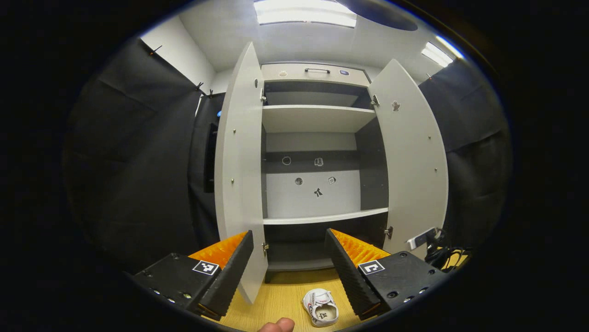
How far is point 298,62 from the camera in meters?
0.57

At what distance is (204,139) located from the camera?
836mm

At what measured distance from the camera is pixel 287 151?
0.69 metres

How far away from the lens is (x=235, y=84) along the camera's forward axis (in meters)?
0.22

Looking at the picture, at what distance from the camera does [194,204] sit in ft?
2.47

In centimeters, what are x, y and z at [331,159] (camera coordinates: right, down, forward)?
(18.4, -4.3, 69.9)

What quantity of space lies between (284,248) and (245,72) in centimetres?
72.4

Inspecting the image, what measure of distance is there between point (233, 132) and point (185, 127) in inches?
33.84

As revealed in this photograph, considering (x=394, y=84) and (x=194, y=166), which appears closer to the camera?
(x=394, y=84)

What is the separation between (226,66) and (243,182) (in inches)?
88.31

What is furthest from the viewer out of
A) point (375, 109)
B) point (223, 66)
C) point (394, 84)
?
point (223, 66)

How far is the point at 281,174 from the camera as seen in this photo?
26.95 inches

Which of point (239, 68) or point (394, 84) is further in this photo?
point (394, 84)

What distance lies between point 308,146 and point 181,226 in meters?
0.89

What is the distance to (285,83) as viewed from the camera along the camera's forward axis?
552 mm

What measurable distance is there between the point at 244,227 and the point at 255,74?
489 mm

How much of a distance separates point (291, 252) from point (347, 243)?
516 millimetres

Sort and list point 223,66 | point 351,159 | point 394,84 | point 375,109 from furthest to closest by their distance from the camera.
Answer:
point 223,66, point 351,159, point 375,109, point 394,84

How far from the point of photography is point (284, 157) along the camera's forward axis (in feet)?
2.27

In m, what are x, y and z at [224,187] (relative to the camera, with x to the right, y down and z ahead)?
(-0.101, 0.033, 0.197)

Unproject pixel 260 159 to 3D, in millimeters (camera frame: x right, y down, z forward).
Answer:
(-109, -30, 469)

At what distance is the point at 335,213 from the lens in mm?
677

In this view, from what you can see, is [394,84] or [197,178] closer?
[394,84]
